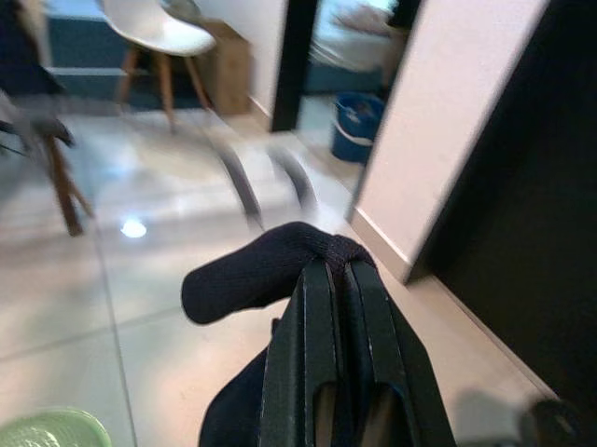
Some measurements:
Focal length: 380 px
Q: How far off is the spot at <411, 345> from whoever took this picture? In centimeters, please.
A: About 7.5 cm.
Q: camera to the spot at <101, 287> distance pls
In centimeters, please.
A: About 101.0 cm.
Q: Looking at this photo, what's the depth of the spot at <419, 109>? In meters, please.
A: About 0.977 m.
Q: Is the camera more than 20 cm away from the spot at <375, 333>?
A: No.
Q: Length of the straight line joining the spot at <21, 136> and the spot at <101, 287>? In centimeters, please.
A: About 44.6 cm.
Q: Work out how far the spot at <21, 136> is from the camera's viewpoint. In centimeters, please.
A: About 97.4 cm.
